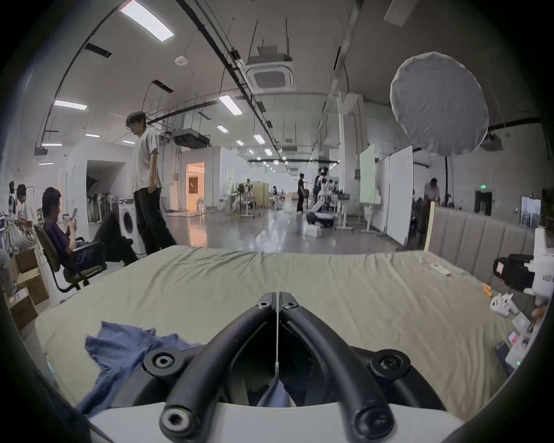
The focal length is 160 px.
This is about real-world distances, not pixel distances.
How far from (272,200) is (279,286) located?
21.777 feet

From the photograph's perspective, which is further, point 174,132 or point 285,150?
point 285,150

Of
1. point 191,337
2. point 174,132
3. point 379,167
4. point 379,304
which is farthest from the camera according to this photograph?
point 174,132

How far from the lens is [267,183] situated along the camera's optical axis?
23.396ft

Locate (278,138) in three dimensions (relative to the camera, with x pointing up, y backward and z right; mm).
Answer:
(4252, -7694, 59)

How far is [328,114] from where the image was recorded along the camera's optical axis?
5816 millimetres

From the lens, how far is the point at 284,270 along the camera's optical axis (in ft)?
2.562

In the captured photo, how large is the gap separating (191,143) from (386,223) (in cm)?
748.8

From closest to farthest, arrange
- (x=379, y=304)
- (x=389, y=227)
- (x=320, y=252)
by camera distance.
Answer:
(x=379, y=304), (x=320, y=252), (x=389, y=227)

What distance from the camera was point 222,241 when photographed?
114.41 inches

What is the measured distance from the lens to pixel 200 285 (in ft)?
1.935

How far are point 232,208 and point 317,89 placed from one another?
5748 millimetres

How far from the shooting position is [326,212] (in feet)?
13.298

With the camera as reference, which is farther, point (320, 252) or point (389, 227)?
point (389, 227)

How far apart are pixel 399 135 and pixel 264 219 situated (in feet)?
22.950

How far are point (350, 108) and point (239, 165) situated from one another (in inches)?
217.07

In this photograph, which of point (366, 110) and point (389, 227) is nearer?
point (389, 227)

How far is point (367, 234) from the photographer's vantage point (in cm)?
335.5

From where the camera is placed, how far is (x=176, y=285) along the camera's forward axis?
0.561 m

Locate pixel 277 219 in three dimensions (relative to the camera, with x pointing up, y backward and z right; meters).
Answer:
(0.082, -5.112, 0.009)

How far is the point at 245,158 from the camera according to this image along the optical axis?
7.673m

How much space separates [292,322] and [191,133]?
718.7cm

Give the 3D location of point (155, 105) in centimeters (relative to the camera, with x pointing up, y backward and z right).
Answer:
(486.2, -438.9, -503.4)
